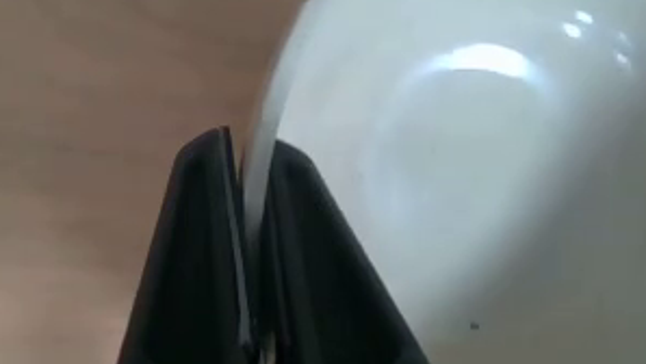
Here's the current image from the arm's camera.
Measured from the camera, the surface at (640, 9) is 17.6 cm away.
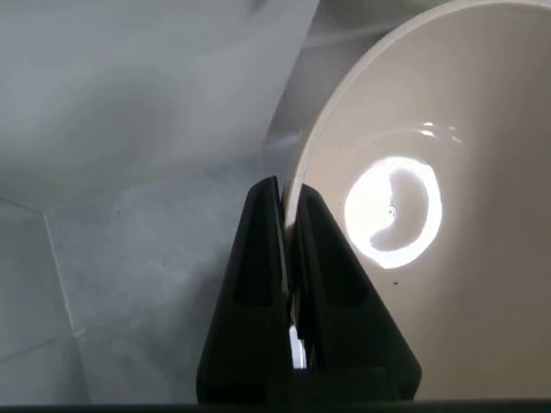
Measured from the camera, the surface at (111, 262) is 69.2 cm away.
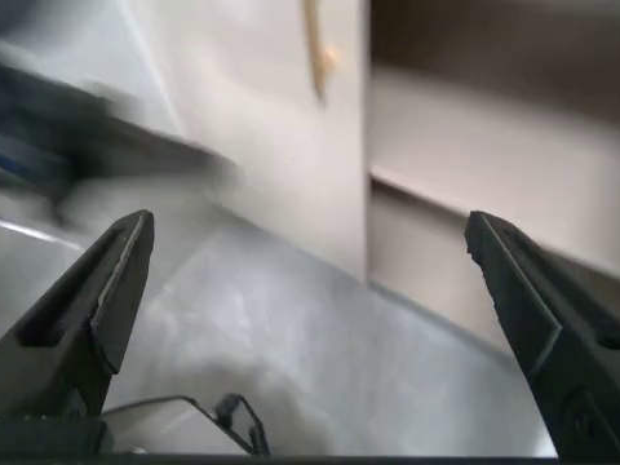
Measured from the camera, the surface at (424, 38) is 74.9 cm away.
